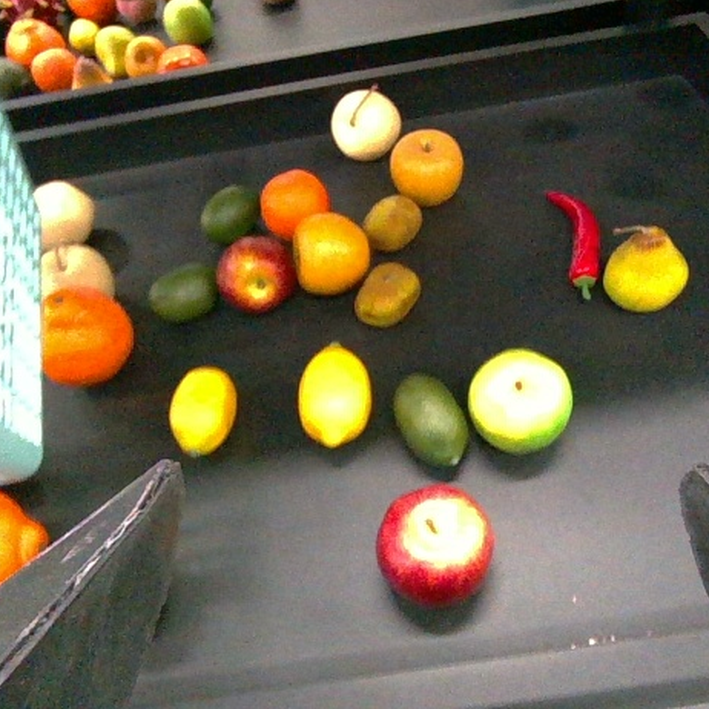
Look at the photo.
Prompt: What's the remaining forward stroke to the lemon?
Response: about 357 mm

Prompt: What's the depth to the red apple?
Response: about 416 mm

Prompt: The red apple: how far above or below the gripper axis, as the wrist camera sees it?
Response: 255 mm down

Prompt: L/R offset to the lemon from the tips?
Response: 47 mm to the left

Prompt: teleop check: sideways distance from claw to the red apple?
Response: 31 mm to the right

